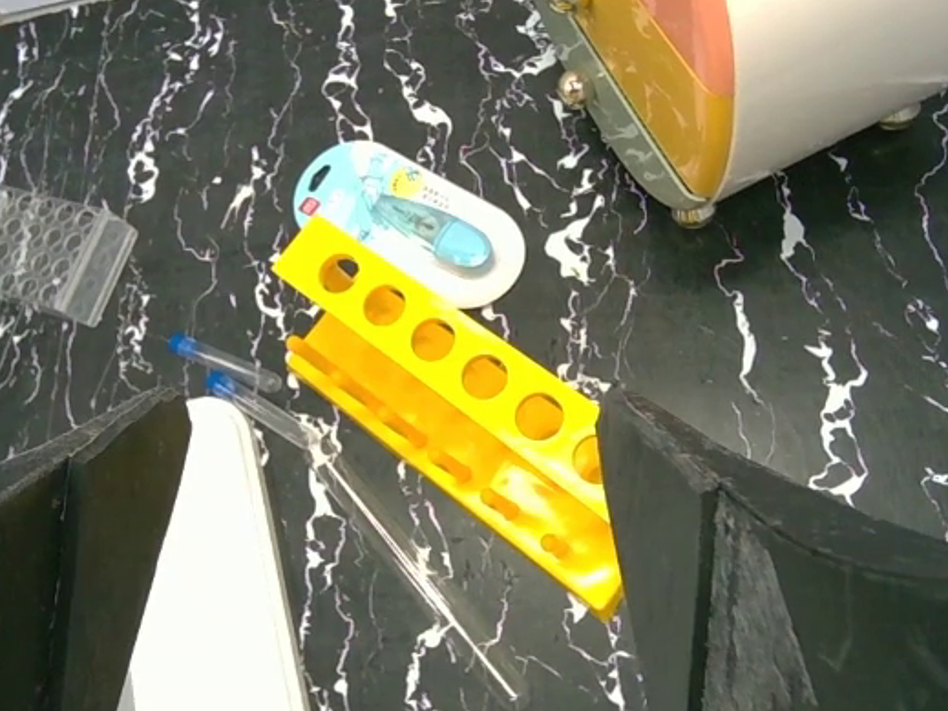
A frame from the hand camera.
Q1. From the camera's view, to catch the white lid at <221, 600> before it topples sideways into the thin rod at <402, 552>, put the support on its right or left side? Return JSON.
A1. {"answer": "right"}

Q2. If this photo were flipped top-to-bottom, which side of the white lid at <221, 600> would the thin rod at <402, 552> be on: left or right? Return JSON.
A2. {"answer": "right"}

